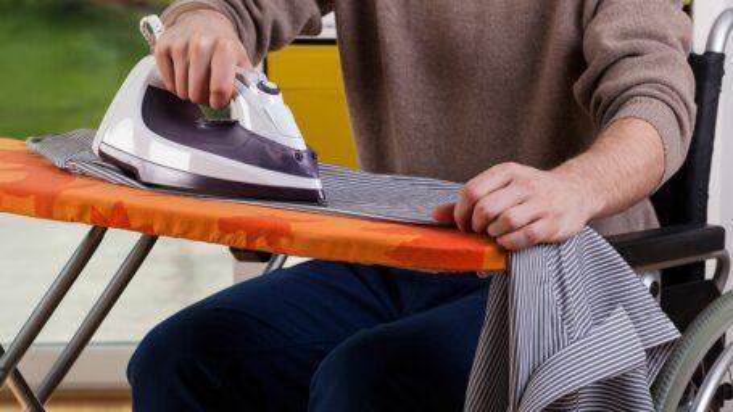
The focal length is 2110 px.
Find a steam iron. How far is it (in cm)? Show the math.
Position in the image: (208, 142)
Edge pixels: (103, 118), (316, 164)
Size in pixels = √((316 − 103)² + (164 − 118)²) = 218 px
Actual size ≈ 27.2 cm
Depth = focal length × actual size ÷ size in pixels = 2110 × 27.2 ÷ 218 = 263.3 cm
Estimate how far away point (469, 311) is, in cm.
280.8
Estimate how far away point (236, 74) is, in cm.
270.8
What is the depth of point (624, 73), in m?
2.87
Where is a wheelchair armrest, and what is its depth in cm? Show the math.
Position in the image: (669, 243)
Edge pixels: (611, 245), (724, 238)
Size in pixels = √((724 − 611)² + (245 − 238)²) = 113 px
Actual size ≈ 14.8 cm
Depth = focal length × actual size ÷ size in pixels = 2110 × 14.8 ÷ 113 = 276.4 cm
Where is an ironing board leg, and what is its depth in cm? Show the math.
Position in the image: (95, 316)
Edge pixels: (39, 399), (152, 235)
Size in pixels = √((152 − 39)² + (399 − 235)²) = 199 px
Actual size ≈ 28.7 cm
Depth = focal length × actual size ÷ size in pixels = 2110 × 28.7 ÷ 199 = 304.3 cm
